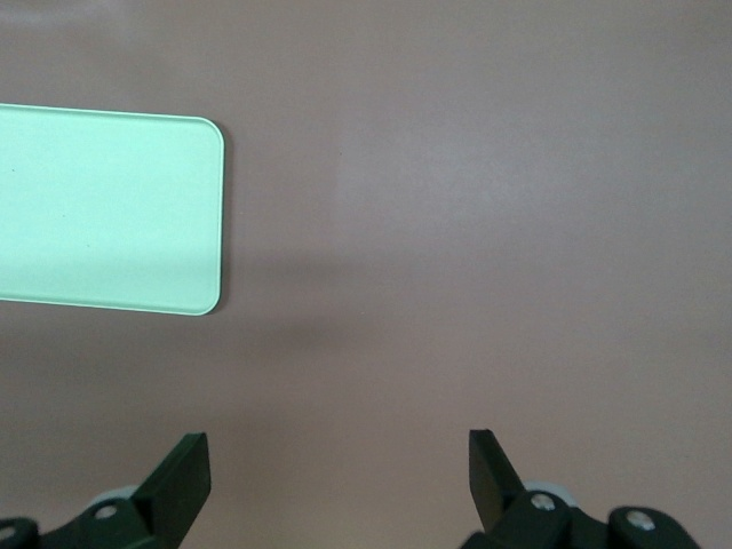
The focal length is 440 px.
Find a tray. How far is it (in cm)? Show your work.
Location: (110, 195)
Opposite edges: (102, 307), (115, 112)
Apparent span = sqrt((115 - 102)^2 + (307 - 112)^2) = 195 px
Physical span: about 26.9 cm
Distance from the camera = focal length * physical span / apparent span = 440 * 26.9 / 195 = 60.7 cm
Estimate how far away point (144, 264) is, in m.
0.61
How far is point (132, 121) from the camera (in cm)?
58.5
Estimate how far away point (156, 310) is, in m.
0.62
